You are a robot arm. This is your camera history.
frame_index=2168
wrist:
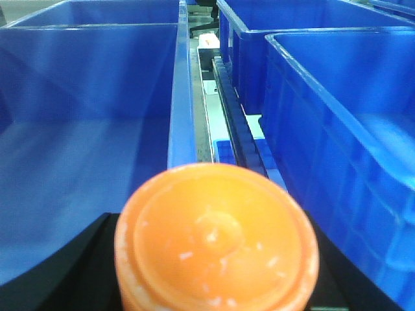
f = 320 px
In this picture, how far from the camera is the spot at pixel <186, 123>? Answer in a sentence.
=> The spot at pixel <186, 123> has a depth from the camera of 10.4 inches.
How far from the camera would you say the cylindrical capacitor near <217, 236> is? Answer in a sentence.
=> From the lens, the cylindrical capacitor near <217, 236> is about 3.0 inches away.
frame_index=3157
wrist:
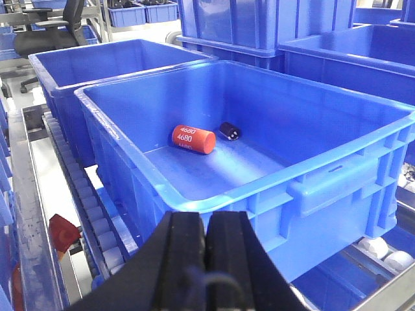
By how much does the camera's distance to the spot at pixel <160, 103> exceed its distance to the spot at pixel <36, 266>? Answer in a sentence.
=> Depth-wise, the spot at pixel <160, 103> exceeds the spot at pixel <36, 266> by 9.2 inches.
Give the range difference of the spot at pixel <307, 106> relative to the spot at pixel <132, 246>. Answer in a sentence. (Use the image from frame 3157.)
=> From the viewpoint, the spot at pixel <307, 106> is farther than the spot at pixel <132, 246> by approximately 3.1 inches.
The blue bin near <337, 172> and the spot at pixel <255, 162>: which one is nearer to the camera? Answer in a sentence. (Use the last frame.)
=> Of the blue bin near <337, 172> and the spot at pixel <255, 162>, the camera is closer to the blue bin near <337, 172>.
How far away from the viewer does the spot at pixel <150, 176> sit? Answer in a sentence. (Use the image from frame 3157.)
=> From where the picture was taken, the spot at pixel <150, 176> is about 10.8 inches away.
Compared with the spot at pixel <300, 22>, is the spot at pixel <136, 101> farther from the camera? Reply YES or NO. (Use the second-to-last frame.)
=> NO
